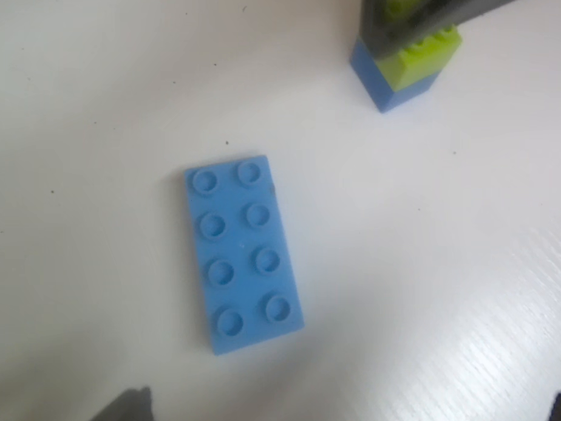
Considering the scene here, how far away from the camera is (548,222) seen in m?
0.181

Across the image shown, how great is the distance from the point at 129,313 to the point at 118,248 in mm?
23

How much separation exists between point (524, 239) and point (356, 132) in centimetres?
9.4

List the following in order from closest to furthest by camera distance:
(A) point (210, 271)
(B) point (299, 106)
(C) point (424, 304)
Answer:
(A) point (210, 271), (C) point (424, 304), (B) point (299, 106)

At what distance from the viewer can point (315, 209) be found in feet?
0.582

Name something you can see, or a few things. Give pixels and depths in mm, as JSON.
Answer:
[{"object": "blue brick", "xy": [390, 97], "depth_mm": 180}, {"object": "lime brick", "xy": [419, 65], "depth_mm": 168}]

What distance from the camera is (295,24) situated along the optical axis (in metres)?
0.200

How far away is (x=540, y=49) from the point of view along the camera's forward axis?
8.14 inches

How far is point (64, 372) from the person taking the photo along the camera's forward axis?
0.159 m

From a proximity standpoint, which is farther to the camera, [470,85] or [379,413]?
[470,85]

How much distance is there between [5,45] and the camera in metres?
0.188

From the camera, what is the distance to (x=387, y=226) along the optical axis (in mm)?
177

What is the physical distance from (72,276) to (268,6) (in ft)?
0.461

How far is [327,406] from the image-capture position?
0.521 ft

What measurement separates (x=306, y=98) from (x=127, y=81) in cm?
7.7

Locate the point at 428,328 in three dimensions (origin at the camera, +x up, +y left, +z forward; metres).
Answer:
(-0.047, -0.063, 0.167)

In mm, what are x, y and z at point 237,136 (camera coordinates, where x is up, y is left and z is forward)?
(31, 17, 184)

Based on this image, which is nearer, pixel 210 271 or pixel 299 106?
pixel 210 271
